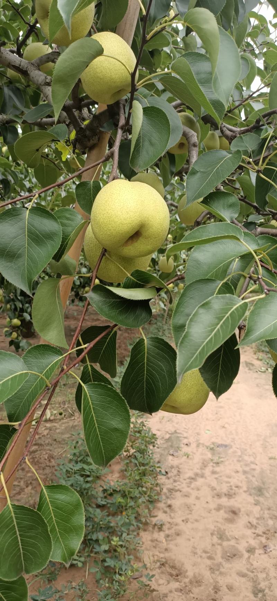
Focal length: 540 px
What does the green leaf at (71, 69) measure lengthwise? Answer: About 8.4 centimetres
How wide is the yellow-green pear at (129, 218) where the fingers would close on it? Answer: About 8.3 centimetres
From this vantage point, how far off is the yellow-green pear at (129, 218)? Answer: About 55.5 centimetres
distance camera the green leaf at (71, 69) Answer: About 52.0 centimetres
